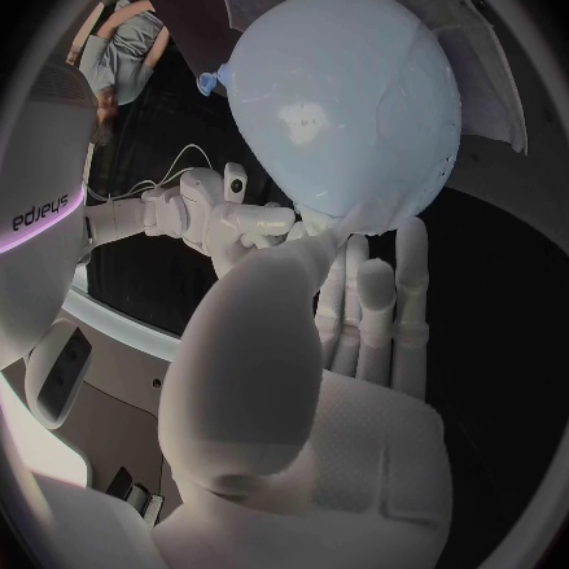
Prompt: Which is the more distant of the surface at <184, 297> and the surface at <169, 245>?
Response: the surface at <184, 297>

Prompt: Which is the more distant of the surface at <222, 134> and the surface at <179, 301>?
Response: the surface at <179, 301>

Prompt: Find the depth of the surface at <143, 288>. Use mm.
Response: 1211 mm

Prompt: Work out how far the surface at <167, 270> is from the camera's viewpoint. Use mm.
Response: 1196 mm

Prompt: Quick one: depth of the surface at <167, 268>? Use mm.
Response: 1191 mm

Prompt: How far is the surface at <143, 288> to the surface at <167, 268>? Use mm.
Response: 315 mm

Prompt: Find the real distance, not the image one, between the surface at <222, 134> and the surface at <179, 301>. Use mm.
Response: 1062 mm

